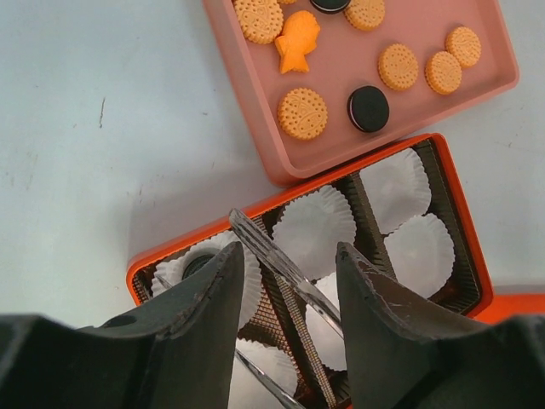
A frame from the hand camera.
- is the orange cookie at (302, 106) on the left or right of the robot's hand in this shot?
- Right
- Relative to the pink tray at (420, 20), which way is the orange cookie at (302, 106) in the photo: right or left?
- Left
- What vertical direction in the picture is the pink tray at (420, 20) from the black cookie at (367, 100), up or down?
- Up
